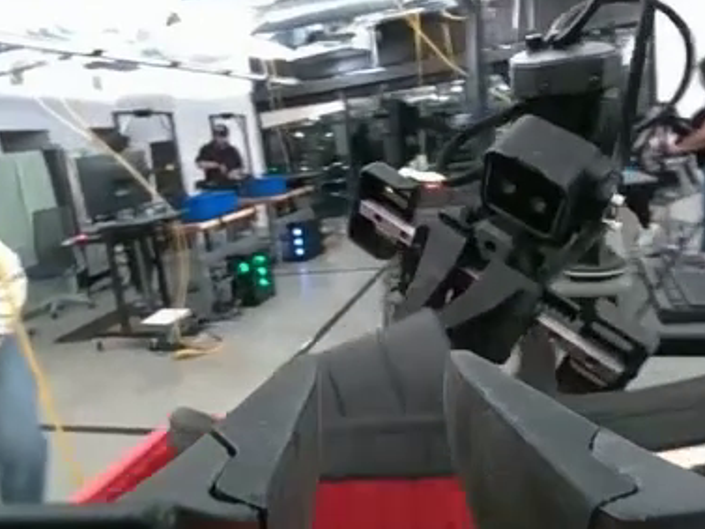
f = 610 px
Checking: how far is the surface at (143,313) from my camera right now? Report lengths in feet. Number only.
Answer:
15.6
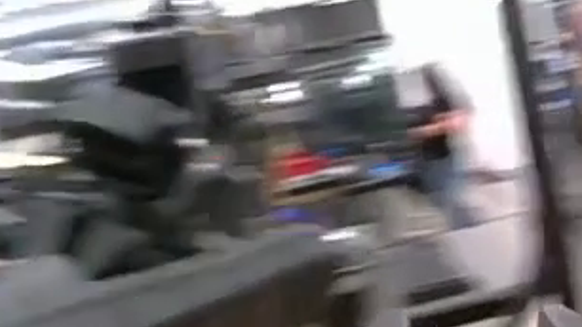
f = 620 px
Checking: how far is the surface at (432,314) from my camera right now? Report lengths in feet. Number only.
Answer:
3.6
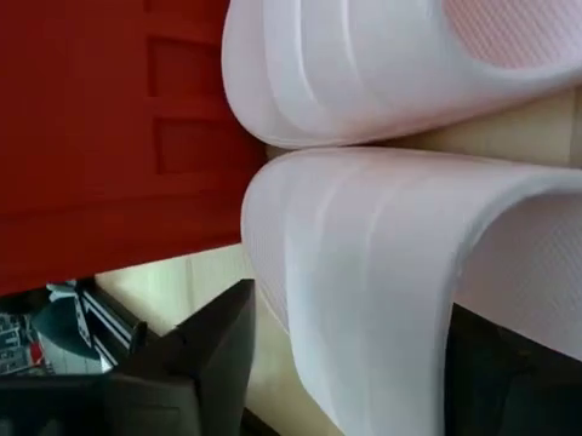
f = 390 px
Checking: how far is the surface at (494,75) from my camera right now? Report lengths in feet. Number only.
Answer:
0.3
